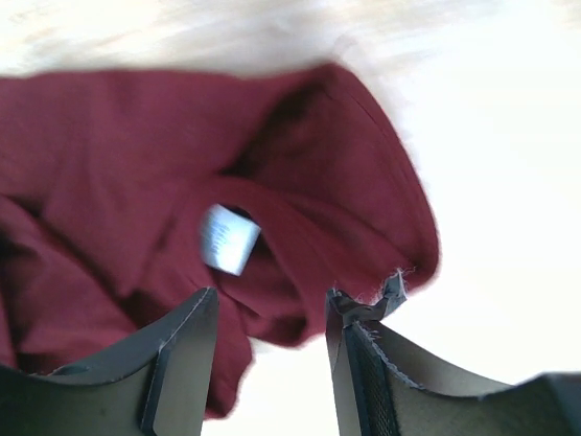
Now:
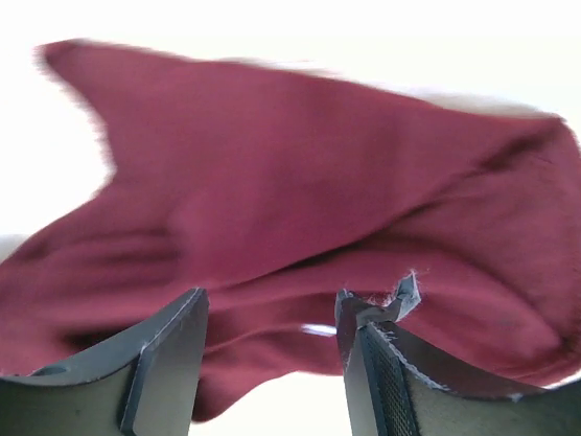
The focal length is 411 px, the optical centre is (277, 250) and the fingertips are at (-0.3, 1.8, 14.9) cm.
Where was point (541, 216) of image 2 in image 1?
[357, 152]
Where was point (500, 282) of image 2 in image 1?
[352, 219]
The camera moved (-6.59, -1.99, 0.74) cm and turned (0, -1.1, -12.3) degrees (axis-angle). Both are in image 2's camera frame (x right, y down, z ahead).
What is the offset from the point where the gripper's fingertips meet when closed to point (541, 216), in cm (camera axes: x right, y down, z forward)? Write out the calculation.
In image 1: (357, 152)
Lens distortion: small
With the camera's turn undone = (357, 152) rotated by (0, 1.1, 12.3) degrees = (384, 172)
Shift in x = 384 - 541 = -157 px
Pixels from centre = 384 - 277 = 107 px
Depth = (focal length · move right - pixels from centre · move ahead) / shift = (411 · (-6.59) - 107 · 0.74) / (-157) = (-2708.49 - 79.18) / (-157) = -2787.67 / (-157) = 17.8 cm
Right of the camera ≈ 11.6 cm
Down from the camera ≈ -1.5 cm
From the fingertips = (right, down, depth) - fingertips = (11.6, -1.5, 17.8) - (-0.3, 1.8, 14.9) = (11.9, -3.3, 2.9) cm
If I closed now, would that point be between the fingertips? no
